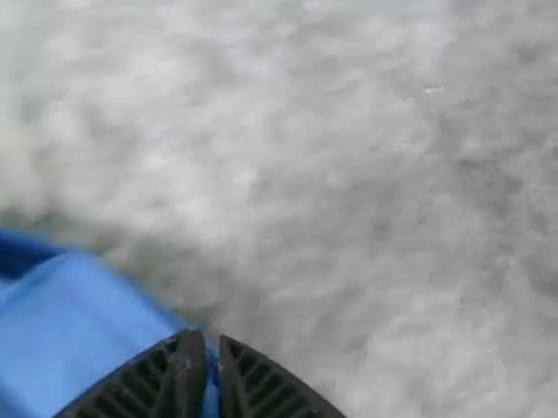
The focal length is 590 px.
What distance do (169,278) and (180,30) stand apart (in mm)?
58

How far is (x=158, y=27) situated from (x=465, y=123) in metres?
0.071

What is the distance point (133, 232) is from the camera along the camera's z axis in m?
0.143

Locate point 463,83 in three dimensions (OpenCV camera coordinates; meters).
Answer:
(0.041, -0.028, 0.136)

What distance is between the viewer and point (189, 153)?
0.450 ft

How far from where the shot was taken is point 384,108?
5.40 inches

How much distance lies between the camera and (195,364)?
0.116 m

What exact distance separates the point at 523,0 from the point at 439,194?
44 mm

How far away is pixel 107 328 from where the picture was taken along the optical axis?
0.441 ft

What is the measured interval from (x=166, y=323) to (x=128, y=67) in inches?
2.29

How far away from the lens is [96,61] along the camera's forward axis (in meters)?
0.129

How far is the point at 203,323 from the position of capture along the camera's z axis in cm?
15.2

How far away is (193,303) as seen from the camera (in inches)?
5.89

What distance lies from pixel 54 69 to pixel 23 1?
1.4cm

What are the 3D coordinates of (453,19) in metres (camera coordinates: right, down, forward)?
(0.037, -0.040, 0.132)

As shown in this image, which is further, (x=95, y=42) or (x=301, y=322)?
(x=301, y=322)

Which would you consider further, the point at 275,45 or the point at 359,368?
the point at 359,368

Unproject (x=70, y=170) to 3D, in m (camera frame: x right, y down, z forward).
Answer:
(-0.048, -0.009, 0.137)

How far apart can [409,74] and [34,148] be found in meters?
0.085

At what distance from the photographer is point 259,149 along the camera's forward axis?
0.138 meters

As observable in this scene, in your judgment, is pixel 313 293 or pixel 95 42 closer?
pixel 95 42
